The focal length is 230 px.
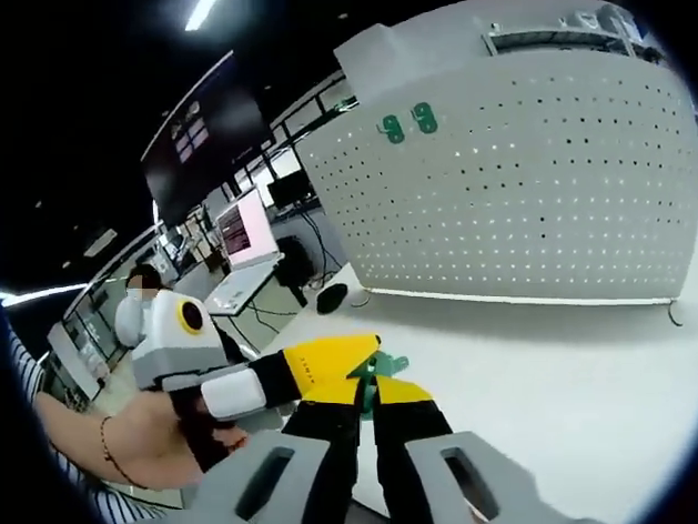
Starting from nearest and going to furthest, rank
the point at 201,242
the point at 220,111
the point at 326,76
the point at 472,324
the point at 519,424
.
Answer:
the point at 519,424
the point at 472,324
the point at 220,111
the point at 326,76
the point at 201,242

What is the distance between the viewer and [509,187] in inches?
9.39

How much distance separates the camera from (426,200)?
33.2cm

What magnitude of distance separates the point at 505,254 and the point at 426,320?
0.594ft

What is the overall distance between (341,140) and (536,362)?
451 mm

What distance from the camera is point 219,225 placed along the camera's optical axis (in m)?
0.84

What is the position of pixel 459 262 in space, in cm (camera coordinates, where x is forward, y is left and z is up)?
(35.6, -18.2, 0.0)

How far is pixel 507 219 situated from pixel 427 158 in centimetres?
14.0

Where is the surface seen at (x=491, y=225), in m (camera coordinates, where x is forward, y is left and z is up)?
(0.287, -0.200, 0.053)

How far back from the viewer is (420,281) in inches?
17.27

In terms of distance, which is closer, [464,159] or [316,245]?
[464,159]

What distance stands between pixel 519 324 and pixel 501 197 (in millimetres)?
197

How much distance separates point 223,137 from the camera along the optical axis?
0.52 meters

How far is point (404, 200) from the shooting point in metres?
0.36

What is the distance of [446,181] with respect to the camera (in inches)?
11.56

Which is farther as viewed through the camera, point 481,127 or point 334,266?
point 334,266

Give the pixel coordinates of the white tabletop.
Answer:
(573, 372)

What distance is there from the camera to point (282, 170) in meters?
4.70
